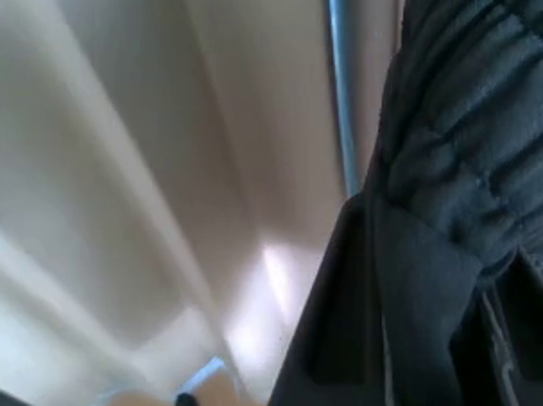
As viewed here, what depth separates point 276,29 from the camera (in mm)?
531

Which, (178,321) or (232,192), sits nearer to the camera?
(232,192)

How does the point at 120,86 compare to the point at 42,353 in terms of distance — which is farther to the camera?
the point at 42,353

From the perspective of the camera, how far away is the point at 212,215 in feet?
2.448

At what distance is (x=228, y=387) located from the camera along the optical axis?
4.131 ft

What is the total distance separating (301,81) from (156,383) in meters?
0.818

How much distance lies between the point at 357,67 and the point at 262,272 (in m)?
0.450

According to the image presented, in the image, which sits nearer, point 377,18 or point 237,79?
point 377,18

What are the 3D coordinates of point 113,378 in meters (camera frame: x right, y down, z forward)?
(-0.307, 0.351, 1.219)

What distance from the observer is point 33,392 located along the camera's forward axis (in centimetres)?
109.6

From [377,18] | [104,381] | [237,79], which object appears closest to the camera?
[377,18]

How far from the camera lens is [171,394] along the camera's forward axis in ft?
4.121

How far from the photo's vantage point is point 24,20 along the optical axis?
505mm

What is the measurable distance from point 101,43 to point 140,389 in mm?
920

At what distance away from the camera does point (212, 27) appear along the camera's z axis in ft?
1.766

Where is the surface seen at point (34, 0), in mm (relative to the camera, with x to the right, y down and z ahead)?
(-171, -149, 478)

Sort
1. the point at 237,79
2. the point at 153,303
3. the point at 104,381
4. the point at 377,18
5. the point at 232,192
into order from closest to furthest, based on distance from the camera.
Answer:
the point at 377,18 → the point at 237,79 → the point at 232,192 → the point at 153,303 → the point at 104,381

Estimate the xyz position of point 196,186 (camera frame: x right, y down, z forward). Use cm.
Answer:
(-8.1, -1.7, 68.8)

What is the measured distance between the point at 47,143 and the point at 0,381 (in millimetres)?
571

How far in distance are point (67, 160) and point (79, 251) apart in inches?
6.91

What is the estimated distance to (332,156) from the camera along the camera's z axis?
663 millimetres

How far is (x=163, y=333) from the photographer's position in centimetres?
104.9

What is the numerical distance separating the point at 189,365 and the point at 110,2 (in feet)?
2.847
